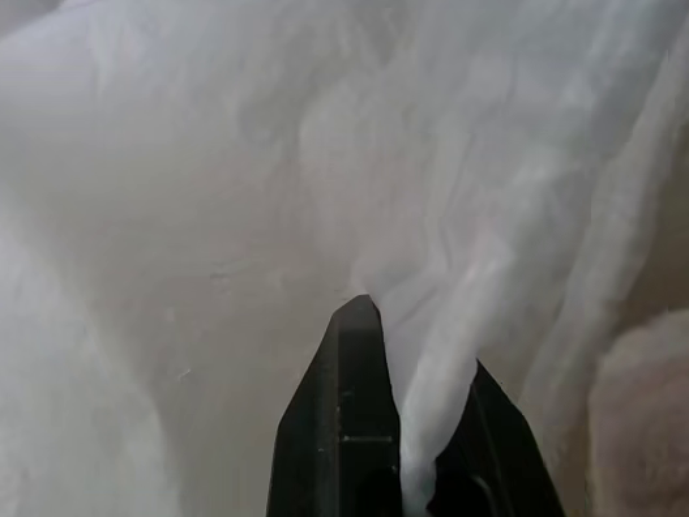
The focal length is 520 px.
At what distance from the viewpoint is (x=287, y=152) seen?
13.4 centimetres

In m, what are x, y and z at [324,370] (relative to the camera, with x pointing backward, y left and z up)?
(-0.070, 0.003, -0.015)

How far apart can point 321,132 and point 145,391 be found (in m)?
0.076

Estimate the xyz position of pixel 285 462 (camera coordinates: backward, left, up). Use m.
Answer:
(-0.060, 0.007, -0.025)

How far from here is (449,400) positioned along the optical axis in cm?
6.3

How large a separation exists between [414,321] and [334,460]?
24mm

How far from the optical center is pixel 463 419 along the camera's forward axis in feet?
0.206

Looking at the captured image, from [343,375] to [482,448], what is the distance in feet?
0.064

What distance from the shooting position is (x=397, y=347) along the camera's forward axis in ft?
0.231

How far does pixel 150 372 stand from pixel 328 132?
73 mm

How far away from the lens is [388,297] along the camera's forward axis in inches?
3.30

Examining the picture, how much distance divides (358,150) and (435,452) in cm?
8.5

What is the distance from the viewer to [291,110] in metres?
0.137

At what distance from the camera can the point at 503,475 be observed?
58 mm

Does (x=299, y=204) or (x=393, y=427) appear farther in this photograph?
(x=299, y=204)

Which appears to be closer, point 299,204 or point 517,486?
point 517,486

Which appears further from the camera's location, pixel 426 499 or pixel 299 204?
pixel 299 204

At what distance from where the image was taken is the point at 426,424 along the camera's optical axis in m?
0.062

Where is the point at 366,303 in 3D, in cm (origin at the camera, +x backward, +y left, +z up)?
(-8.0, -0.3, -0.7)

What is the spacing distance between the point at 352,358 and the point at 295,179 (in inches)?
2.73

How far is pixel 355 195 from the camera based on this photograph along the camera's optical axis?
0.125 m
